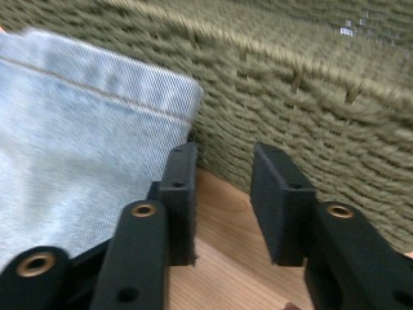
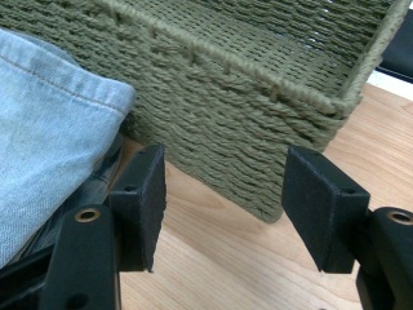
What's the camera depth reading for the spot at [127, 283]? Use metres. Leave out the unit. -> 0.18
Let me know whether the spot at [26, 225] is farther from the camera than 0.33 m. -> Nope.
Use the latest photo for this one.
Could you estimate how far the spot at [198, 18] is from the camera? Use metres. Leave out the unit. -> 0.39
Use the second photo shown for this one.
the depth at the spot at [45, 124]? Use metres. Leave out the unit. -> 0.16
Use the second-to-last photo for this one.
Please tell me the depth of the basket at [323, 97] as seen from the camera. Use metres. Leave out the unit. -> 0.12
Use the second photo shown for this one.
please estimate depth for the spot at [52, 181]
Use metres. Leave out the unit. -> 0.15
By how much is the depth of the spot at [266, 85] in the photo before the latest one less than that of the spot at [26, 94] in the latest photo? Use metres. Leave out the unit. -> 0.03
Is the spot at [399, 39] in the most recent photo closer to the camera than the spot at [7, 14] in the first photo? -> Nope.
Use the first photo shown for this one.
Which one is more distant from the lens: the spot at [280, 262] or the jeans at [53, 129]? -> jeans at [53, 129]
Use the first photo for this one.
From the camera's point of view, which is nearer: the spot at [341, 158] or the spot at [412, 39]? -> spot at [341, 158]
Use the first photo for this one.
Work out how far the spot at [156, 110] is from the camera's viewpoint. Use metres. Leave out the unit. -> 0.13
